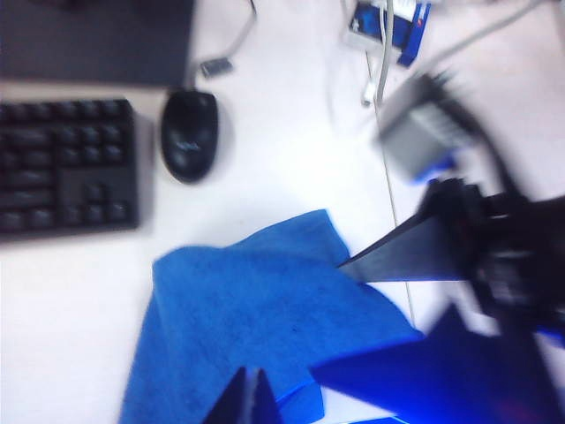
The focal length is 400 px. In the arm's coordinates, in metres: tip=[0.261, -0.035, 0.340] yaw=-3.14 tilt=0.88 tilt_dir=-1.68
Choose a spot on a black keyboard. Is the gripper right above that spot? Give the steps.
Black keyboard: pixel (66, 163)
Spot straight below the gripper: (232, 366)
Gap right in the picture: about -0.174 m
Gap up in the picture: about 0.179 m
Picture right, in the arm's axes = (cos(yaw), sin(yaw)) = (cos(-3.14), sin(-3.14)) = (-1.000, -0.002)
Picture up, in the arm's axes = (-sin(yaw), cos(yaw)) = (0.002, -1.000)
Move = gap right * picture right + gap up * picture up = -0.174 * (-1.000, -0.002) + 0.179 * (0.002, -1.000) = (0.174, -0.179) m
Goal = tip + move = (0.261, -0.035) + (0.174, -0.179) = (0.435, -0.214) m
Length of the move = sqrt(0.174^2 + (-0.179)^2) = 0.250 m
Lined up (within 0.02 m)? 0.250 >= 0.02, so no
